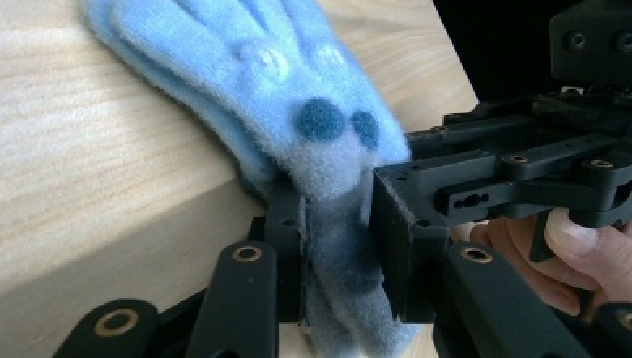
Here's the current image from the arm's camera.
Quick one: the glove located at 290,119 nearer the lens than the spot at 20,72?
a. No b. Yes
a
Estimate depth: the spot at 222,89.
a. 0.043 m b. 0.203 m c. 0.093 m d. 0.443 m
c
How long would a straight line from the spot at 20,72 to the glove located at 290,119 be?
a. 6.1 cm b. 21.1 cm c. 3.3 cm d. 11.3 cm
a
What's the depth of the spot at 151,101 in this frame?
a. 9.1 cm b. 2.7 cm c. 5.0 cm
a
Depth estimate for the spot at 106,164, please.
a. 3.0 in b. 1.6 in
a
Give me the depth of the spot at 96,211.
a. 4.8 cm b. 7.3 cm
b
